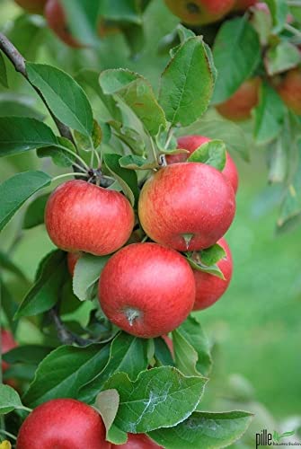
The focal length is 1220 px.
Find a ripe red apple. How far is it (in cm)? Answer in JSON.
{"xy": [187, 206], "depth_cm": 92.8}
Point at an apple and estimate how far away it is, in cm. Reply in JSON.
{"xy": [146, 289], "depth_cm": 93.3}
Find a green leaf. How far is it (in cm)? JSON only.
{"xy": [154, 399], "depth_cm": 91.5}
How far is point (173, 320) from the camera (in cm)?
95.1
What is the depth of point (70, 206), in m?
0.932
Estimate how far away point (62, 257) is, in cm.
105.6
